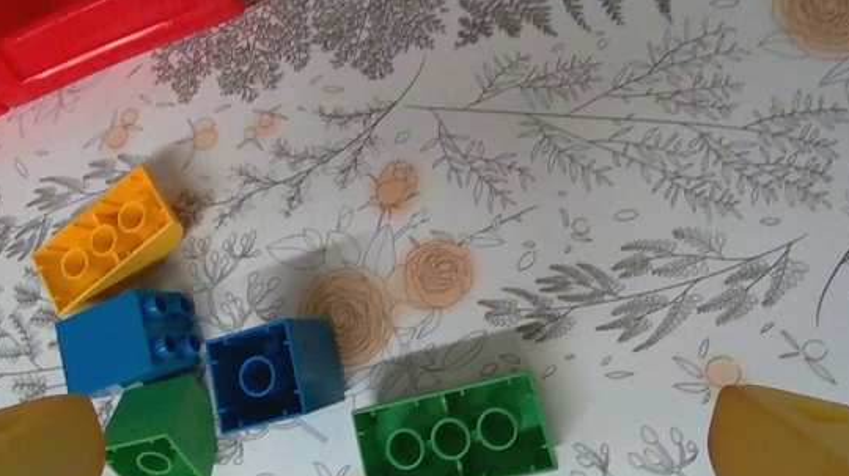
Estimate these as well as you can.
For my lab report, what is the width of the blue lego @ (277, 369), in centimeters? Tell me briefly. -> The span of the blue lego @ (277, 369) from edge to edge is 3.0 centimeters.
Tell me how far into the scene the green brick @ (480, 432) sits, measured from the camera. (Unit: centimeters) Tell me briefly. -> The camera is separated from the green brick @ (480, 432) by 20.1 centimeters.
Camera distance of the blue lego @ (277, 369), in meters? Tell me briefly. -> Measured from the camera, the blue lego @ (277, 369) is 0.204 meters away.
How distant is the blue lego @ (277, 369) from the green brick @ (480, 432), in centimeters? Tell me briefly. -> The green brick @ (480, 432) and the blue lego @ (277, 369) sit about 7.0 centimeters from each other.
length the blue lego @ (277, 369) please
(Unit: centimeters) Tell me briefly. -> The true length of the blue lego @ (277, 369), not its pixel size, is 4.7 centimeters.
